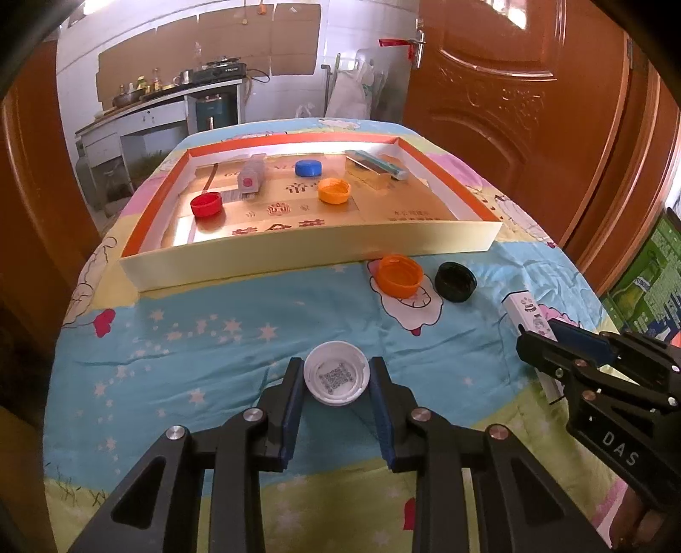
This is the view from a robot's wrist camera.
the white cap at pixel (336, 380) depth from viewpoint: 11.7 centimeters
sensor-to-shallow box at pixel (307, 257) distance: 17.1 centimeters
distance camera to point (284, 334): 14.3 centimeters
